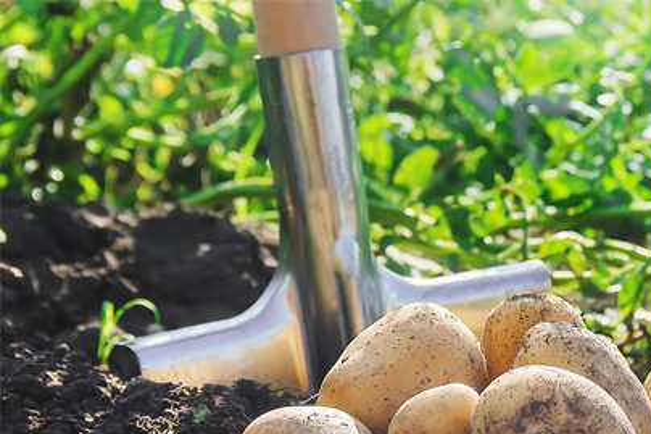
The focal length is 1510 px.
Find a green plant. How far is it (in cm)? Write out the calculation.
Position in the image: (115, 329)
Endpoints: (97, 360), (145, 299)
Apparent size = √((145 - 97)² + (360 - 299)²) = 78 px
Actual size ≈ 4.6 cm
Distance = focal length · actual size / apparent size = 1510 · 4.6 / 78 = 89.1 cm
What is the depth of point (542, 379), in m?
0.626
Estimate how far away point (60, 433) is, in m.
0.731
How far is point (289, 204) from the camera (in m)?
0.815
